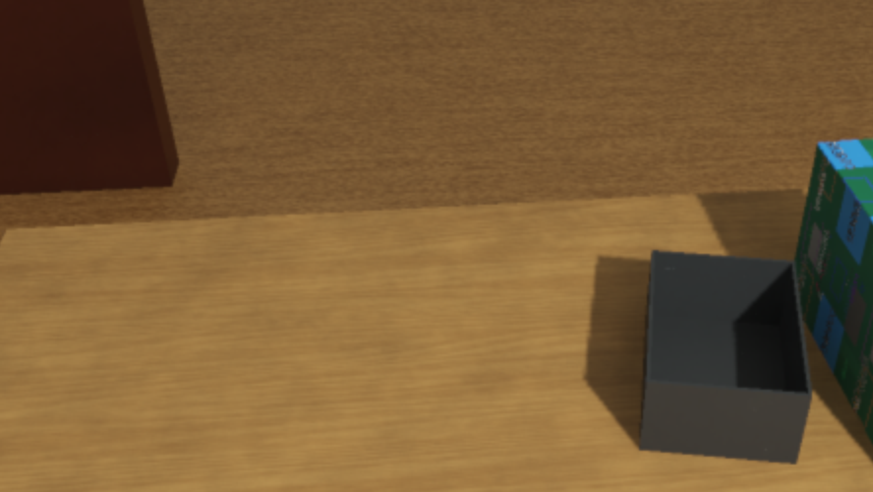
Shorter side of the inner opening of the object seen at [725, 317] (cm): 12.0
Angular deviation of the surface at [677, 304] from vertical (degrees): 0
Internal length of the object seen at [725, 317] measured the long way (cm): 16.0
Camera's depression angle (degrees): 38
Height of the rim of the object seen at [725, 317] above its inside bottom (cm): 7.4
